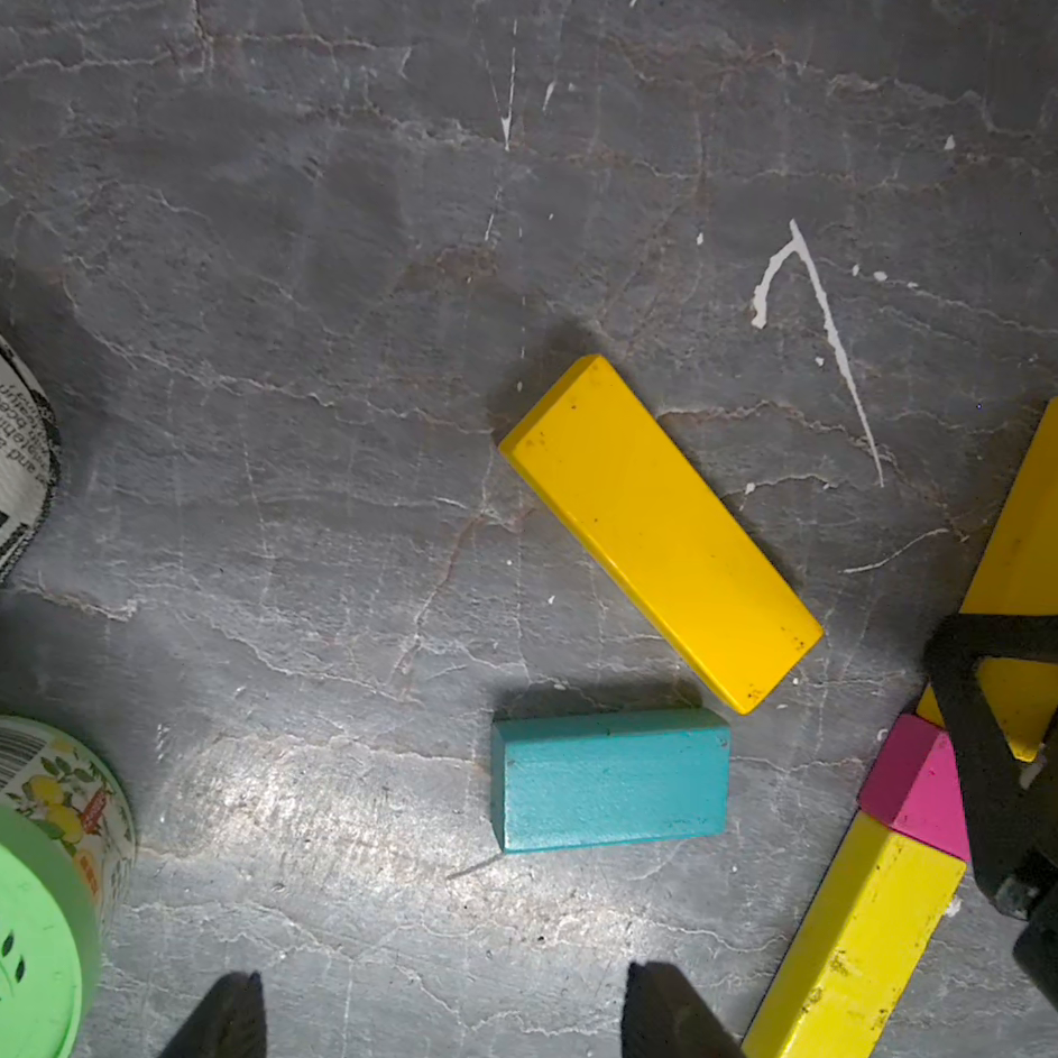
Which of these is closer to the viewer: the magenta block at (909, 794) or the lime-yellow block at (595, 452)?
Answer: the lime-yellow block
How broad is the lime-yellow block at (595, 452)? I need it in centimeters.
Answer: approx. 3.1 cm
Before I go further, how long is the lime-yellow block at (595, 452)? I need it in centimeters.
Answer: approx. 9.2 cm
how far apart the lime-yellow block at (595, 452) and the magenta block at (909, 794)
I need it in centimeters.
Answer: approx. 12.8 cm
